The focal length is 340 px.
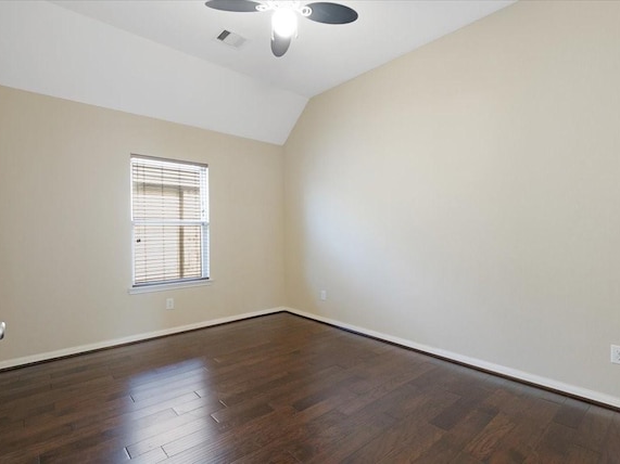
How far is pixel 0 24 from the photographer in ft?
8.34

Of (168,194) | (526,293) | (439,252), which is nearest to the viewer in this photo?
(526,293)

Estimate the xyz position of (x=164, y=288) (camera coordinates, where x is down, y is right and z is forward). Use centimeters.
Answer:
(65, -165, 381)

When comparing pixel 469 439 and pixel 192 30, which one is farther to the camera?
pixel 192 30

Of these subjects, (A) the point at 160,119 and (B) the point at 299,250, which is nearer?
(A) the point at 160,119

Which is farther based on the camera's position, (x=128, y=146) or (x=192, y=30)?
(x=128, y=146)

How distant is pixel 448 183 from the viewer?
10.3ft

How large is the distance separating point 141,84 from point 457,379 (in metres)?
3.97

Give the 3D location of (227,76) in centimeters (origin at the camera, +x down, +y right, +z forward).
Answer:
(-174, -93, 377)

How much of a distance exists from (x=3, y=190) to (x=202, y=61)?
2.16m

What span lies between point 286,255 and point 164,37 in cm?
301

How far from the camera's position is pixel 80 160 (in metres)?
3.24

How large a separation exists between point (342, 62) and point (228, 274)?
2852 mm

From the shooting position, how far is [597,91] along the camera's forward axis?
7.69 feet

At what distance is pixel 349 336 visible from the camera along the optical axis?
381 cm

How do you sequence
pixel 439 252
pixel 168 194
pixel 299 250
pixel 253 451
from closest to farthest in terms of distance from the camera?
1. pixel 253 451
2. pixel 439 252
3. pixel 168 194
4. pixel 299 250

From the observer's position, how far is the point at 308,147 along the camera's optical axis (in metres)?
4.58

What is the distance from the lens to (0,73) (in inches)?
110

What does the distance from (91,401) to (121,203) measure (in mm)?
1923

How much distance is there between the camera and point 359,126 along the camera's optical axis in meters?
3.90

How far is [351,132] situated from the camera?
13.1ft

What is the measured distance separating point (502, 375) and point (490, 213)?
1342mm

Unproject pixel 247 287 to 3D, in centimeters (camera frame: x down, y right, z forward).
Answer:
(76, -85, 457)
